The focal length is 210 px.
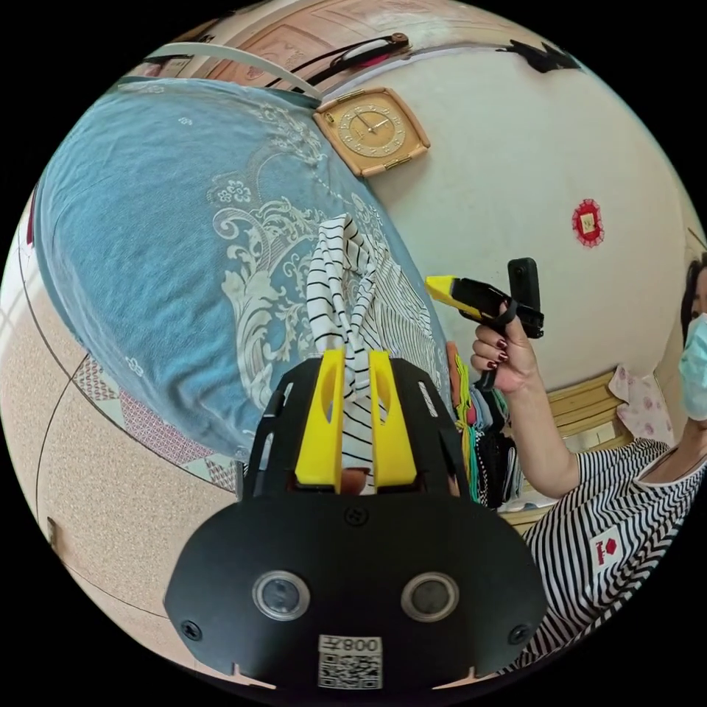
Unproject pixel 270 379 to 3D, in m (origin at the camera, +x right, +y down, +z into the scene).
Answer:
(-0.086, 0.020, 0.193)

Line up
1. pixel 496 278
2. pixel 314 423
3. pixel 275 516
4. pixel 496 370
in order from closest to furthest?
pixel 275 516 < pixel 314 423 < pixel 496 370 < pixel 496 278

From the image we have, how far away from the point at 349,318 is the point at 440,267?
0.966 metres

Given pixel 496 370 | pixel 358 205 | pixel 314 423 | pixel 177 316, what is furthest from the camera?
pixel 358 205

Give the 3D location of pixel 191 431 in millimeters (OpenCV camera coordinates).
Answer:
(-220, 95, 209)

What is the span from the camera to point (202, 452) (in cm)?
54.5

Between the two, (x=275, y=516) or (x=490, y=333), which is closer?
(x=275, y=516)

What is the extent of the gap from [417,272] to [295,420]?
1144 millimetres

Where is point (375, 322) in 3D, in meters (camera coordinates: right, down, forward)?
(0.041, -0.081, 0.450)

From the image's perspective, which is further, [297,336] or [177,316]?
[297,336]

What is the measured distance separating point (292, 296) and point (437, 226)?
3.298 feet

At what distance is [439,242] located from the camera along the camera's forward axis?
3.117 ft

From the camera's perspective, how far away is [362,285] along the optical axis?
43.4cm

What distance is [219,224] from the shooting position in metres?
0.169

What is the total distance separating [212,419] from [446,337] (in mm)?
1504

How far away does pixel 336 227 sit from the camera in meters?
0.327

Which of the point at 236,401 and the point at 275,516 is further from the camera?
the point at 236,401

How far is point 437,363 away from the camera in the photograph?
39.69 inches

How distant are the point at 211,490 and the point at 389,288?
90.6 centimetres

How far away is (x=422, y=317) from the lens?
83.5cm

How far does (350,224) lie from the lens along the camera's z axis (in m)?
0.378

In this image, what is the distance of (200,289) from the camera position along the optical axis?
0.482 ft
